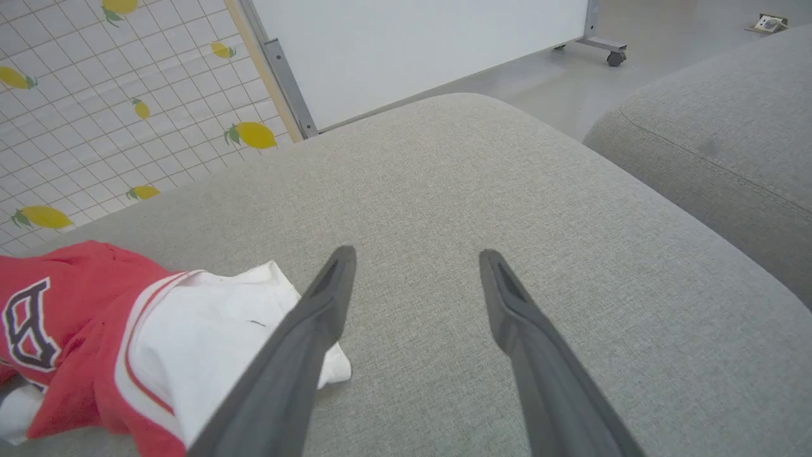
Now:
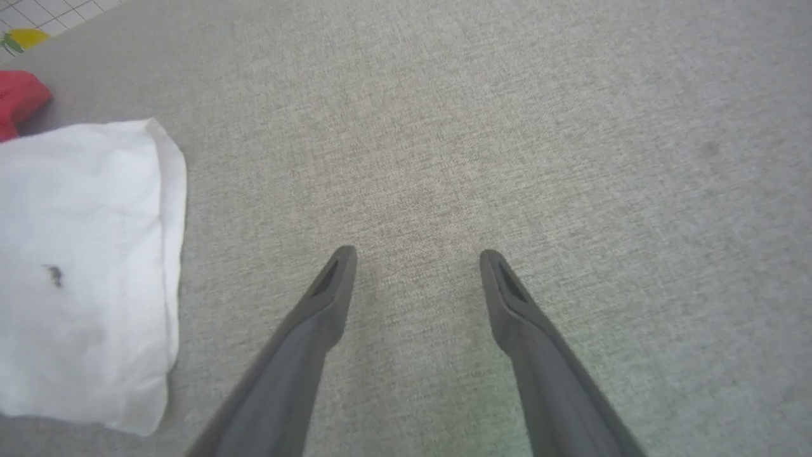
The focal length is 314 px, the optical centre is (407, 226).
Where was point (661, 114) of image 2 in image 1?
[460, 268]
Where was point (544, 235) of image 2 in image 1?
[396, 344]
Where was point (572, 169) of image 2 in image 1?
[412, 304]
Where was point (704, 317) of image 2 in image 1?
[478, 381]
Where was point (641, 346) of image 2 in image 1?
[445, 403]
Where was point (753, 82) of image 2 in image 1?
[511, 242]
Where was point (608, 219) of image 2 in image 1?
[430, 331]
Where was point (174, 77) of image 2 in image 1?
[184, 266]
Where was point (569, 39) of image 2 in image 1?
[414, 229]
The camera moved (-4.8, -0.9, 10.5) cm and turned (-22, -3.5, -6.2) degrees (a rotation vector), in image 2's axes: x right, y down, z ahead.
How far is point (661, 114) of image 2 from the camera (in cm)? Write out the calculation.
Same point in image 1: (460, 268)
Lens distortion: small
Without the rotation = (460, 268) rotated by (22, 3.5, 6.2) degrees = (483, 152)
Disparity in x = 483 - 661 = -178 px
Pixels from centre = 483 - 407 = 76 px
Depth = (focal length · move right - pixels from centre · move ahead) / disparity = (314 · (-4.8) - 76 · 10.5) / (-178) = (-1507.2 - 798) / (-178) = -2305.2 / (-178) = 13.0 cm
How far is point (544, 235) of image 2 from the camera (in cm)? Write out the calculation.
Same point in image 1: (396, 344)
Lens distortion: small
Without the rotation = (396, 344) rotated by (22, 3.5, 6.2) degrees = (410, 218)
Disparity in x = 410 - 544 = -134 px
Pixels from centre = 410 - 407 = 3 px
Depth = (focal length · move right - pixels from centre · move ahead) / disparity = (314 · (-4.8) - 3 · 10.5) / (-134) = (-1507.2 - 31.5) / (-134) = -1538.7 / (-134) = 11.5 cm
